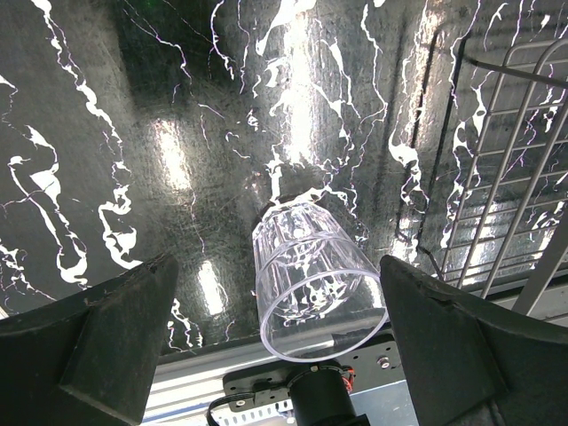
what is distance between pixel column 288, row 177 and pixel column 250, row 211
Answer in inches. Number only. 1.5
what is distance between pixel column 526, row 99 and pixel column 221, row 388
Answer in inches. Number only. 15.0
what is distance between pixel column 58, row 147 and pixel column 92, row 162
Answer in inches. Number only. 0.8
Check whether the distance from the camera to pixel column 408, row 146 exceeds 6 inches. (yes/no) yes
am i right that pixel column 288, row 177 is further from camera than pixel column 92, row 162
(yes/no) yes
